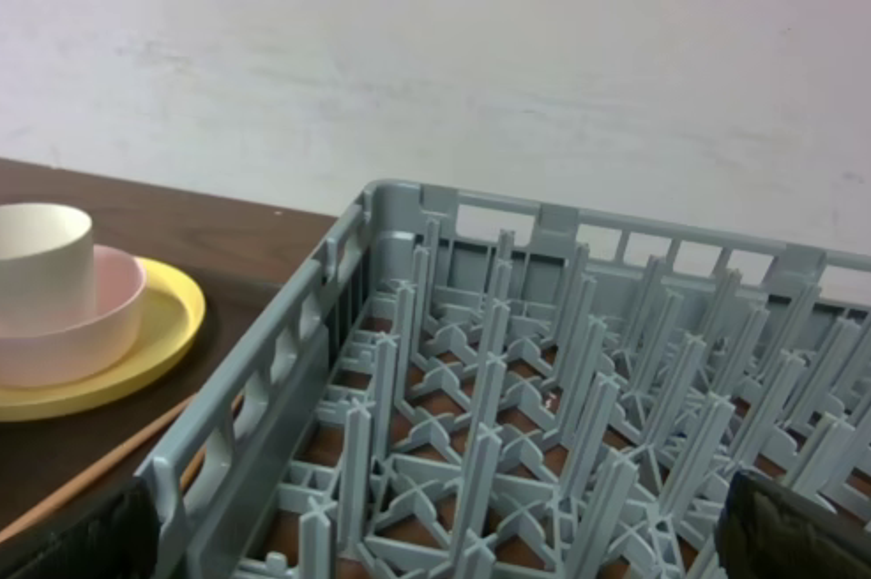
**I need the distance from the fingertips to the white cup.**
30.5 centimeters

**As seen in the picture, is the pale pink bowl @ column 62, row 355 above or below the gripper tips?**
above

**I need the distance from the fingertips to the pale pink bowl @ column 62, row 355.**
31.2 centimeters

